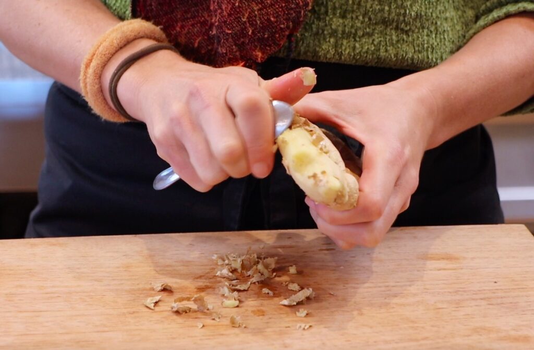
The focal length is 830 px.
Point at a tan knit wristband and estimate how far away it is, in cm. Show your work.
Location: (104, 57)
Edges: (88, 103), (137, 19)
Size in pixels = sqrt((137 - 88)^2 + (103 - 19)^2) = 97 px
Real size ≈ 9.4 cm
Depth = focal length * real size / size in pixels = 830 * 9.4 / 97 = 80.4 cm
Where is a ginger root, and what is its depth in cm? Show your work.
Location: (317, 165)
Edges: (288, 129), (351, 208)
Size in pixels = sqrt((351 - 288)^2 + (208 - 129)^2) = 101 px
Real size ≈ 8.9 cm
Depth = focal length * real size / size in pixels = 830 * 8.9 / 101 = 73.1 cm
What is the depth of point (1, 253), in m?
0.84
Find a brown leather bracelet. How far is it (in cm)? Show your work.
Location: (125, 68)
Edges: (111, 103), (152, 44)
Size in pixels = sqrt((152 - 111)^2 + (103 - 44)^2) = 72 px
Real size ≈ 6.9 cm
Depth = focal length * real size / size in pixels = 830 * 6.9 / 72 = 79.5 cm
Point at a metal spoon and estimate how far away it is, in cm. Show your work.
Location: (279, 128)
Edges: (152, 186), (293, 110)
Size in pixels = sqrt((293 - 152)^2 + (186 - 110)^2) = 160 px
Real size ≈ 14.2 cm
Depth = focal length * real size / size in pixels = 830 * 14.2 / 160 = 73.7 cm
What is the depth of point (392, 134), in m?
0.77
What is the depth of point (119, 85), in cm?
79.4
